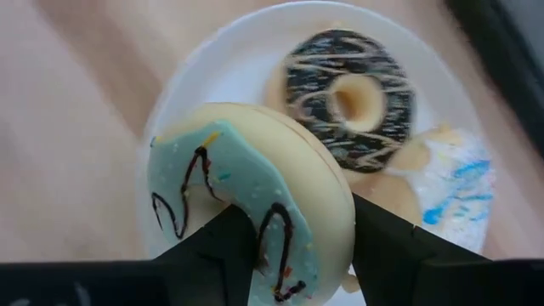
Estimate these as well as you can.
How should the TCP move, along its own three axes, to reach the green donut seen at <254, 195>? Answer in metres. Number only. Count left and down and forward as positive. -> +0.016, -0.017, -0.025
